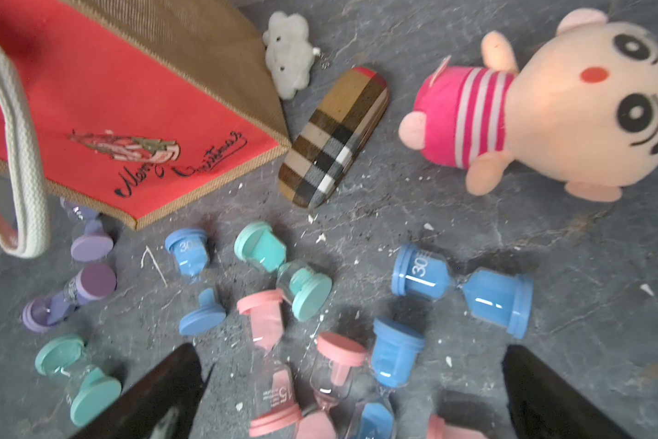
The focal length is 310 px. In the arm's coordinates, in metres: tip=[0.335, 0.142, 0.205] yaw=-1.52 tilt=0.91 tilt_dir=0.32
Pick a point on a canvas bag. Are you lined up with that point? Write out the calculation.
Canvas bag: pixel (103, 53)
Spot straight below the gripper: (435, 336)
Error right in the image: about -0.191 m
Error up in the image: about 0.172 m
Image right, in the arm's axes = (cos(yaw), sin(yaw)) = (cos(-1.52), sin(-1.52)) = (0.051, -0.999)
Image up, in the arm's axes = (-sin(yaw), cos(yaw)) = (0.999, 0.051)
Move = error right * image right + error up * image up = -0.191 * (0.051, -0.999) + 0.172 * (0.999, 0.051) = (0.162, 0.200) m
Goal = tip + move = (0.335, 0.142) + (0.162, 0.200) = (0.497, 0.342) m
Length of the move = sqrt(0.162^2 + 0.200^2) = 0.257 m
Lined up (within 0.02 m)? 0.257 >= 0.02, so no
